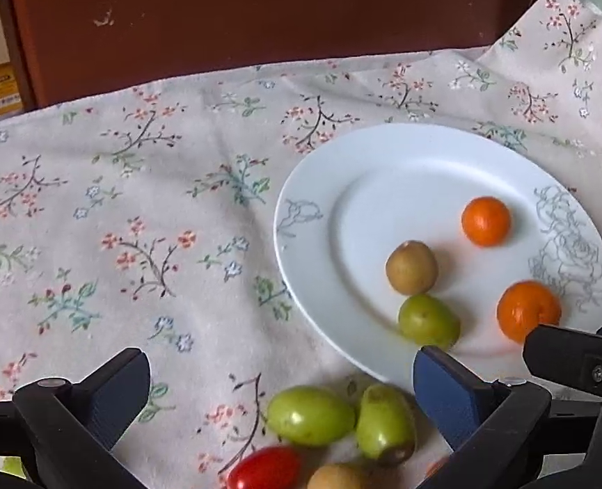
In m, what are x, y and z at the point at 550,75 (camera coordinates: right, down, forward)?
(0.225, -0.150, 0.412)

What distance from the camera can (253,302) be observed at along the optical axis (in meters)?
0.26

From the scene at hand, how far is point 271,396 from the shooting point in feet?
0.74

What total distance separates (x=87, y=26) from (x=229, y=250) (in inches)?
7.45

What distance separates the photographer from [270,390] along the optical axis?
0.23 meters

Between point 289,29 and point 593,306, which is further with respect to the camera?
point 289,29

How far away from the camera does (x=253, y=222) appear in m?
0.30

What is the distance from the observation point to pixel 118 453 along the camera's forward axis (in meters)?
0.20

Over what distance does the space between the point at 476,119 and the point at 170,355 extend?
0.29 m

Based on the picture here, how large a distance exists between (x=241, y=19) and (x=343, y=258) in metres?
0.20

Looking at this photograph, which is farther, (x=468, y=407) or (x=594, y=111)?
(x=594, y=111)

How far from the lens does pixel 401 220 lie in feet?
0.99

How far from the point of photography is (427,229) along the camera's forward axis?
29.8 centimetres

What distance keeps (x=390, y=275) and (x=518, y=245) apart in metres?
0.10

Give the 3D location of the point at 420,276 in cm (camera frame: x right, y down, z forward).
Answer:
(5.8, 1.6, 24.9)

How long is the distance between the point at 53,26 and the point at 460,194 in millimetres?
295

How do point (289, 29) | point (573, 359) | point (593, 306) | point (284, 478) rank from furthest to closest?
point (289, 29), point (593, 306), point (284, 478), point (573, 359)

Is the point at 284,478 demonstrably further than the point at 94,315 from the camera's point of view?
No

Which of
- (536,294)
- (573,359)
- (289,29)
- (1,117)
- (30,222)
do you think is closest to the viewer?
(573,359)

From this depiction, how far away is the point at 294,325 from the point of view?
25.6cm

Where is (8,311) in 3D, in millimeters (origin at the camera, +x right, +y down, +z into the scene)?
(-154, 37, 243)

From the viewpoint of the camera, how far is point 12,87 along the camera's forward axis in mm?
456

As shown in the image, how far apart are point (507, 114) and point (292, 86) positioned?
18.0cm
